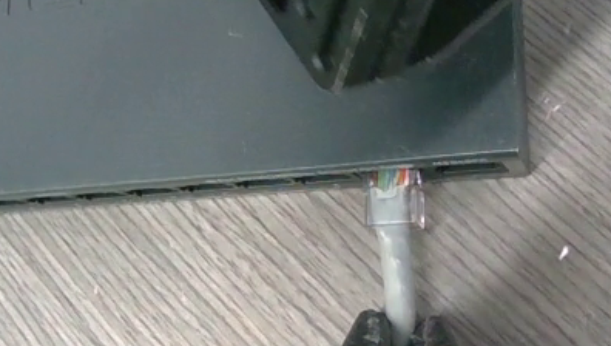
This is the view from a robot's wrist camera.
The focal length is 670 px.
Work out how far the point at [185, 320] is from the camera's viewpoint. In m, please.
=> 0.172 m
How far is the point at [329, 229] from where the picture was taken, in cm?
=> 16.2 cm
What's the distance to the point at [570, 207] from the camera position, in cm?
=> 14.0 cm
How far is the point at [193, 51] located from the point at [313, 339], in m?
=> 0.071 m
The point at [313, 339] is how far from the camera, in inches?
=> 6.2 in
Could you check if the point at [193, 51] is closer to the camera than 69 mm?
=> no
